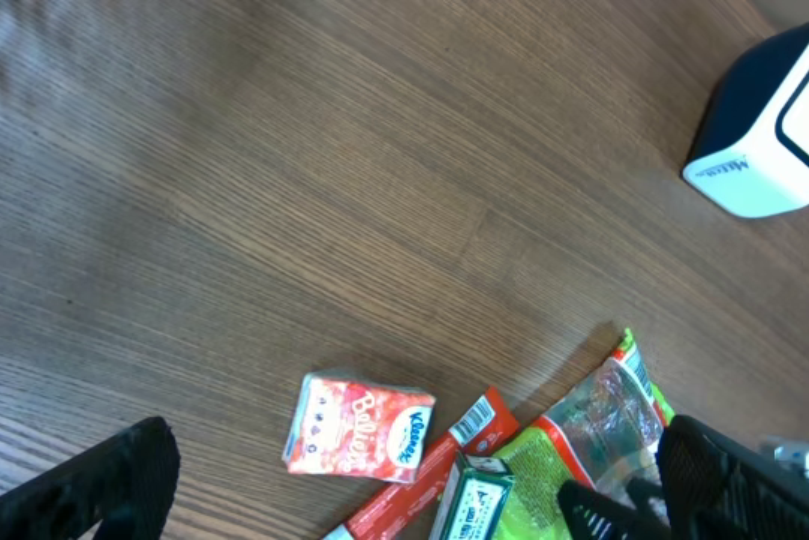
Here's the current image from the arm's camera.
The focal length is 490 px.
Operator: Is the gripper currently to the right of the red tissue pack seen at (x=360, y=428), so that it must move left? Answer yes or no.
Robot: yes
Operator: Hey, is the white barcode scanner seen at (x=794, y=111) within 74 centimeters of your fingertips right now? Answer yes or no.
Robot: yes
Operator: Teleop check — nudging the hand 10 centimeters forward, would it still be short of the red stick pack seen at (x=435, y=465)? Answer yes or no.
Robot: yes
Operator: relative position of the dark green box seen at (x=474, y=503) wrt fingertips in gripper coords
Use cm. A rough figure will do.
Robot: right 3 centimeters, then down 17 centimeters, then forward 12 centimeters
Operator: How far does the red tissue pack seen at (x=360, y=428) lie from the point of view of this shot in cm? A rough figure will do.
Robot: around 26 centimeters
Operator: how far left right up down to get on the red stick pack seen at (x=435, y=465)
Use cm. A rough figure will do.
Robot: right 1 centimeter, then down 17 centimeters
